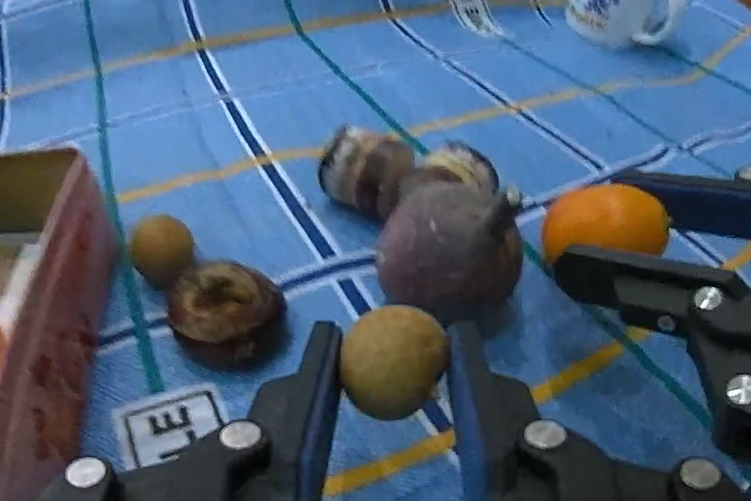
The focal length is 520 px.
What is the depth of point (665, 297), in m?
0.112
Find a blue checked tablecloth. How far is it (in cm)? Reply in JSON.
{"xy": [239, 70], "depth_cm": 32.3}
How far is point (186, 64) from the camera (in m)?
0.328
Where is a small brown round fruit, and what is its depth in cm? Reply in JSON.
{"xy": [394, 360], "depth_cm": 10.4}
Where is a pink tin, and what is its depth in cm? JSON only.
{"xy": [59, 271], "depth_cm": 13.8}
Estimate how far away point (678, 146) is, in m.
0.285
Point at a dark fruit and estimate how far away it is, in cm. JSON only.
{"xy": [228, 309], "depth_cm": 15.4}
